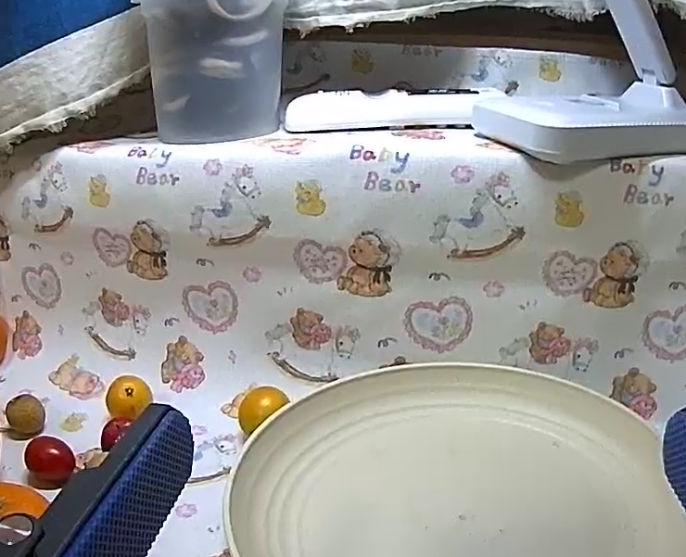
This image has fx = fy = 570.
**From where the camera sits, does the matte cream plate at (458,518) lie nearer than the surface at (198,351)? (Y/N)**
Y

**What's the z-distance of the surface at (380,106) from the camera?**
317 millimeters

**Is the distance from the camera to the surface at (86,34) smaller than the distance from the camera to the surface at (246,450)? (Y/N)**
N

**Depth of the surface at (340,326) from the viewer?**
309 millimeters

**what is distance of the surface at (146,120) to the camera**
363 millimeters

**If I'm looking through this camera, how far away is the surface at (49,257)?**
336 millimeters

